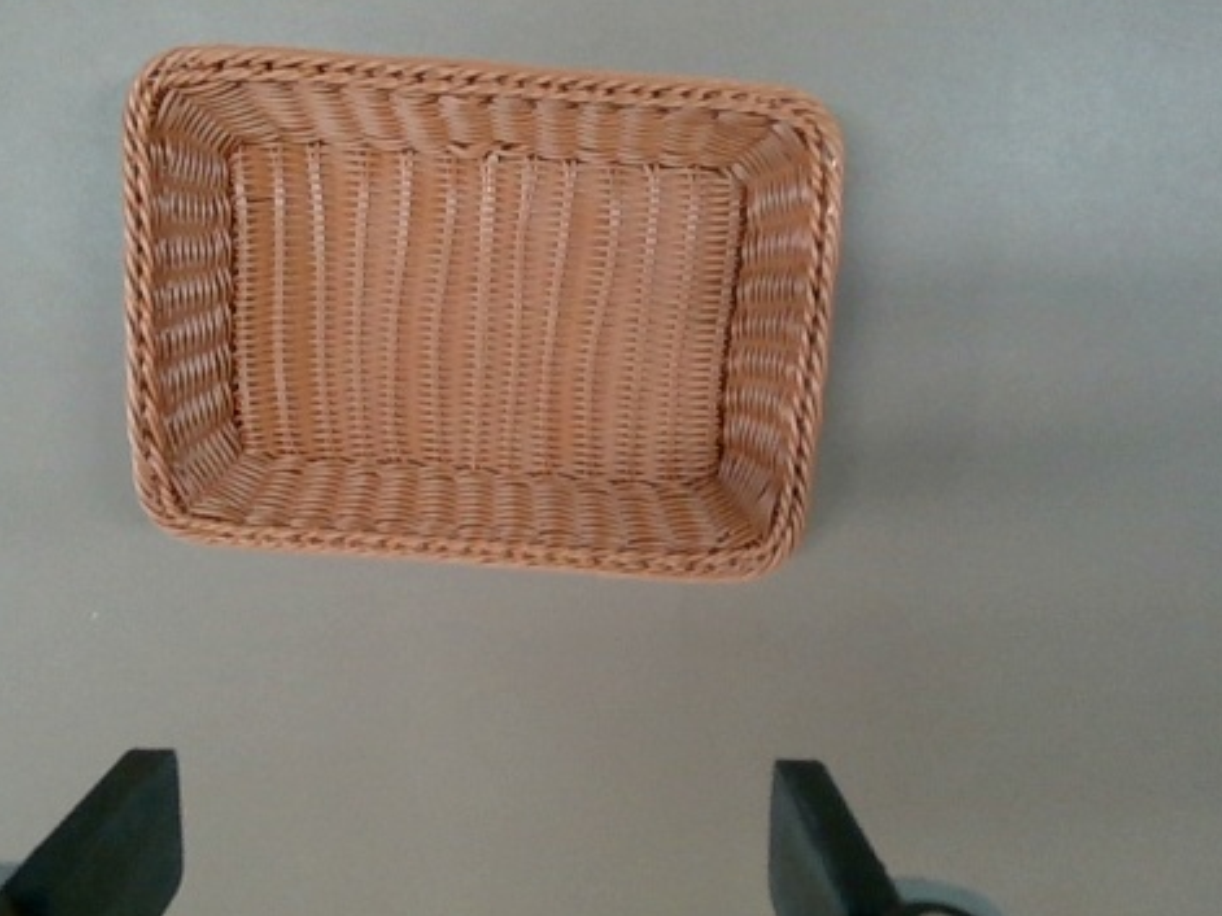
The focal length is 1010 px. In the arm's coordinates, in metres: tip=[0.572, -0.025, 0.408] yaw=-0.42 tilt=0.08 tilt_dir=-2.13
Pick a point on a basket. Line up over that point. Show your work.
Basket: at (470, 312)
Going straight down, the gripper lands at: (530, 421)
Gap right in the image ≈ -0.031 m
Gap up in the image ≈ 0.060 m
Image right, in the arm's axes = (cos(yaw), sin(yaw)) = (cos(-0.42), sin(-0.42)) = (0.913, -0.408)
Image up, in the arm's axes = (-sin(yaw), cos(yaw)) = (0.408, 0.913)
Move = gap right × image right + gap up × image up = -0.031 × (0.913, -0.408) + 0.060 × (0.408, 0.913) = (-0.004, 0.067) m
Target = tip + move = (0.572, -0.025) + (-0.004, 0.067) = (0.568, 0.042) m
Distance to move = √((-0.004)² + 0.067²) = 0.067 m
Lined up to begin with (within 0.02 m)? 0.067 ≥ 0.02, so no
